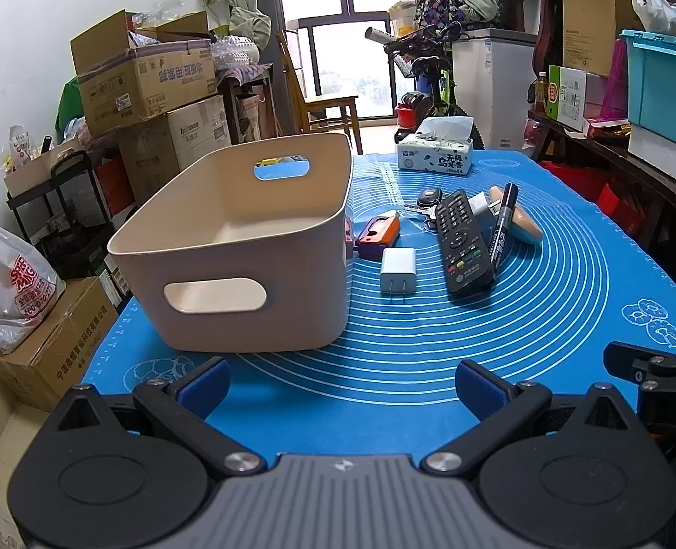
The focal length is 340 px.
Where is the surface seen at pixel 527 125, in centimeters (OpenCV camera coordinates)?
(82.5, -65.9, 124.6)

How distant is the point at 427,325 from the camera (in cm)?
28.8

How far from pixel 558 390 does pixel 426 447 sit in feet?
0.370

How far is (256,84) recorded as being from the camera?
1.677m

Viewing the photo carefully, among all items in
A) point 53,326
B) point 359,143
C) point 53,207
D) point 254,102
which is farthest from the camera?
point 359,143

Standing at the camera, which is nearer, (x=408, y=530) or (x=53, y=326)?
(x=408, y=530)

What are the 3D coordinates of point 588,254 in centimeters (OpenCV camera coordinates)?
(30.7, -2.5, 34.2)

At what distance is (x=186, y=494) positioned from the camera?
0.151ft

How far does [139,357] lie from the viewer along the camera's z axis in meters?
0.289

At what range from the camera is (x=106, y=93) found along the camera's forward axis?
74.2 cm

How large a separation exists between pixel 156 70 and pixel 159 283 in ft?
3.018

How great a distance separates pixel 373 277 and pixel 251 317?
15.0cm

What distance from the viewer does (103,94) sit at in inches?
29.21

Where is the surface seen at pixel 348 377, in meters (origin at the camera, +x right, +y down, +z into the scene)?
(0.008, 0.078, 0.254)

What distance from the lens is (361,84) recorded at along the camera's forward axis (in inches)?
113.70

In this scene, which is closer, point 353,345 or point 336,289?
point 336,289

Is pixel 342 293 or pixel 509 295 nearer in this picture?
pixel 342 293

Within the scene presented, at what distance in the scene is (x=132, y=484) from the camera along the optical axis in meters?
0.045

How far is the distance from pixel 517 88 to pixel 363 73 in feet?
6.482

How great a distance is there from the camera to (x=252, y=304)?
1.108ft

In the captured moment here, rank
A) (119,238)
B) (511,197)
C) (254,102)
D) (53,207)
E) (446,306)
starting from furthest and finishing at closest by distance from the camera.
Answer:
1. (254,102)
2. (53,207)
3. (511,197)
4. (446,306)
5. (119,238)

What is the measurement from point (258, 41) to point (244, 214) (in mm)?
1653

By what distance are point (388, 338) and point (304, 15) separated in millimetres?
3245
